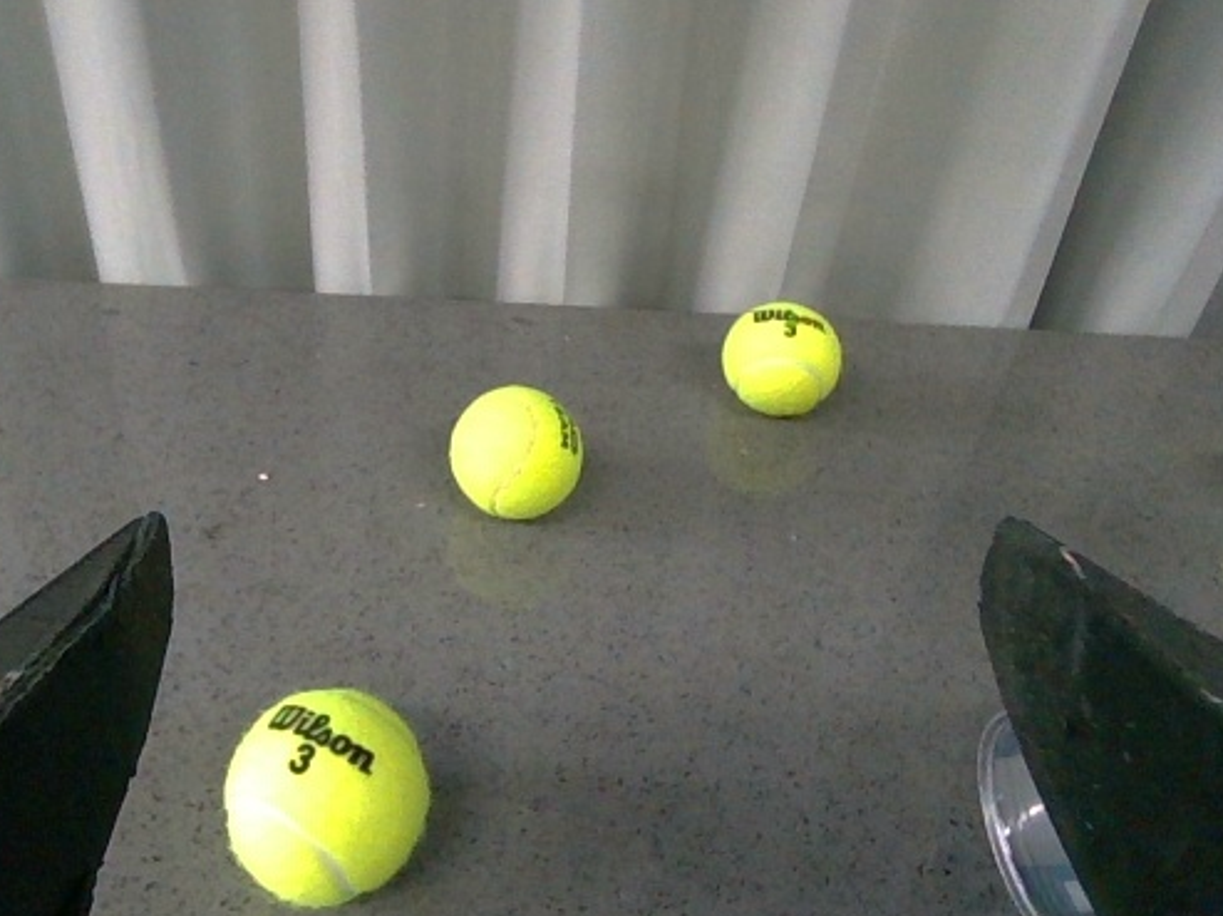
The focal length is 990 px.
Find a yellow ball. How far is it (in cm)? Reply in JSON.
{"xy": [326, 783], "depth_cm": 31.2}
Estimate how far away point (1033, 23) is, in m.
0.603
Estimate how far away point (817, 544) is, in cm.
50.9
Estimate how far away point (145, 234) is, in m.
0.690
